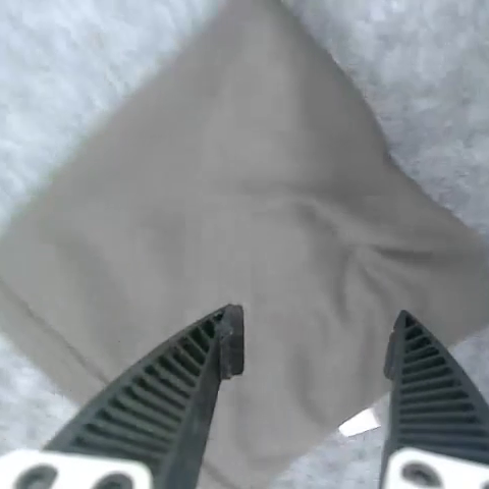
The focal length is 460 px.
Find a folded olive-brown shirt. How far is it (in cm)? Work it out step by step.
Location: (237, 204)
Edges: (102, 123), (357, 411)
Size in the image = √((357 - 102)² + (411 - 123)²) = 385 px
Real size ≈ 18.0 cm
Depth = focal length · real size / size in the image = 460 · 18.0 / 385 = 21.5 cm
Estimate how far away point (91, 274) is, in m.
0.217
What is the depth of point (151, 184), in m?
0.207
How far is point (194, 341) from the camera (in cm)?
11.5
